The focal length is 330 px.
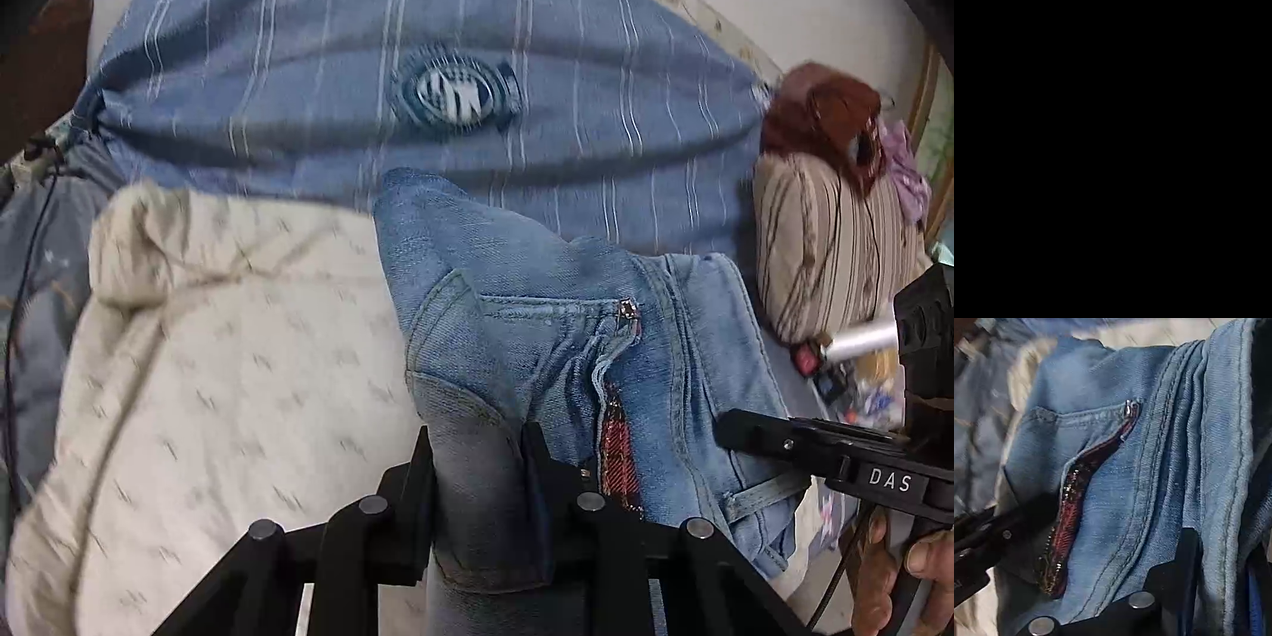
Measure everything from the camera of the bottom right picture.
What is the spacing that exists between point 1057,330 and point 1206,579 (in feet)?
2.104

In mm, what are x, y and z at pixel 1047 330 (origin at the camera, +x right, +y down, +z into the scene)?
(-156, -300, 642)

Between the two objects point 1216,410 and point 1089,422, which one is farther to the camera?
point 1089,422

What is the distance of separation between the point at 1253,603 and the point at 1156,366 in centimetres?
13.0

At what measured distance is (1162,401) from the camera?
0.148 m

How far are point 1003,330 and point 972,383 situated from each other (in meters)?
0.157

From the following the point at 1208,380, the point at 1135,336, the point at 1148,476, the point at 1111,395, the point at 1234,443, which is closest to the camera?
the point at 1234,443

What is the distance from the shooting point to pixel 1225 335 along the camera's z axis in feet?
0.369

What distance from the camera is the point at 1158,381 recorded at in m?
0.158

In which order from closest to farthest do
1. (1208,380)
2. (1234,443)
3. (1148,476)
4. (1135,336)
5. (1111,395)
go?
(1234,443), (1208,380), (1148,476), (1111,395), (1135,336)

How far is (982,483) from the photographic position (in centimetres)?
53.9

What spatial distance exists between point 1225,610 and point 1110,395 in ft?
0.450

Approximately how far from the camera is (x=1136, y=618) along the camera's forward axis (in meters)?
0.075

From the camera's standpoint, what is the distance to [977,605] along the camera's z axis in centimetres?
45.0

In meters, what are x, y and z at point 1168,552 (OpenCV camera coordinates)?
(0.021, 0.031, 0.130)

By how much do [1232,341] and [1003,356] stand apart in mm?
673

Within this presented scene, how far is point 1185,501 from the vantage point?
127mm

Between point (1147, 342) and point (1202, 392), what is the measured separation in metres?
0.402

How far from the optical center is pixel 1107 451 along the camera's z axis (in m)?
0.172

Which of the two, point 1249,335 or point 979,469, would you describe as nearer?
point 1249,335

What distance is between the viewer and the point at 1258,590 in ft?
0.256

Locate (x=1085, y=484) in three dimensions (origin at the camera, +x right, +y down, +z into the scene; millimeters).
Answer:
(-15, 4, 180)

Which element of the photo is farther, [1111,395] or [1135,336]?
[1135,336]
